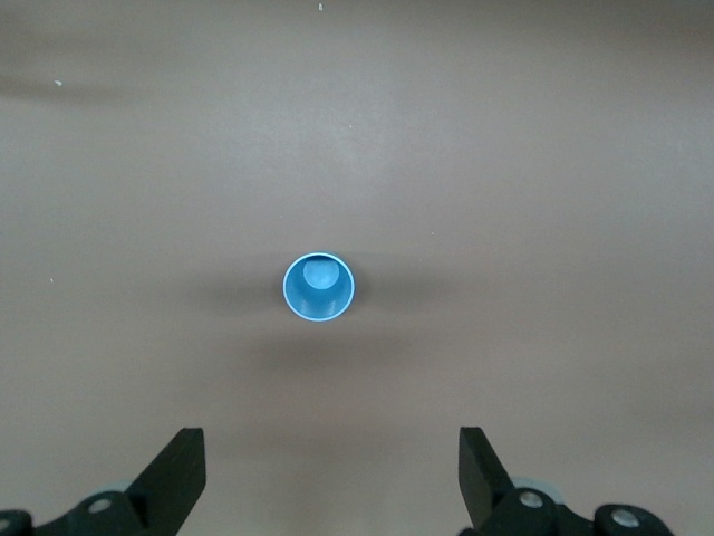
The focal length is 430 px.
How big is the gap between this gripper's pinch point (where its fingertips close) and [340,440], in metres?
0.50

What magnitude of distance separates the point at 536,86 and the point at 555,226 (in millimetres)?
182

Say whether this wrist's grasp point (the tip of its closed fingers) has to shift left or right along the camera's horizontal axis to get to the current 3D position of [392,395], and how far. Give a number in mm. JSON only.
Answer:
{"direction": "right", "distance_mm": 56}

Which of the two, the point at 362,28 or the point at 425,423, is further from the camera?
the point at 425,423

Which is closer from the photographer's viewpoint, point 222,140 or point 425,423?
point 222,140

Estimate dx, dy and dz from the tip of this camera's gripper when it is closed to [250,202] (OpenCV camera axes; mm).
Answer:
(-131, -152, 389)

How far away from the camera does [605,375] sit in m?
0.64

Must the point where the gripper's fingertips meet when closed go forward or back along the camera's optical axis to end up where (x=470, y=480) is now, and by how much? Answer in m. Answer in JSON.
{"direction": "back", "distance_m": 0.030}

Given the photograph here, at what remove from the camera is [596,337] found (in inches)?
24.53

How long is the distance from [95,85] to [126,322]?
29.6 centimetres

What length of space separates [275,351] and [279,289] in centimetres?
8.7

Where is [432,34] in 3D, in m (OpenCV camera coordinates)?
(0.088, -0.292, 0.525)

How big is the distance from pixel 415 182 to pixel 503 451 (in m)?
0.42

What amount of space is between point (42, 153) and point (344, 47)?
390 mm

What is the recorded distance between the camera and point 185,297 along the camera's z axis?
0.57m

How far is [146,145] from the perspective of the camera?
530mm

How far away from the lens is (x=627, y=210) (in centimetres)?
58.7

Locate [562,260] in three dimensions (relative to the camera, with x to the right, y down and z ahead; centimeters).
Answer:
(28.0, -1.7, 59.6)

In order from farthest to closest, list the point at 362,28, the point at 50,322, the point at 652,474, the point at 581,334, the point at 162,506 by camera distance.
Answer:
the point at 652,474 > the point at 581,334 > the point at 50,322 > the point at 362,28 > the point at 162,506

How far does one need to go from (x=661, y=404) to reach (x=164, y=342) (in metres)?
0.73

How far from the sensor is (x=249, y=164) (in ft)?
1.78

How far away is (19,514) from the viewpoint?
0.330 ft

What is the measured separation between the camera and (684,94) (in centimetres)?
56.0

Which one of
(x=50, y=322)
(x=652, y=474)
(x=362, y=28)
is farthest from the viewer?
(x=652, y=474)

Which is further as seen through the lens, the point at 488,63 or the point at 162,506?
the point at 488,63

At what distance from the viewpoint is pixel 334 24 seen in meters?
0.52

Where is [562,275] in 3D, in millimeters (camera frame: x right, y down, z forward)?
(282, 3, 600)
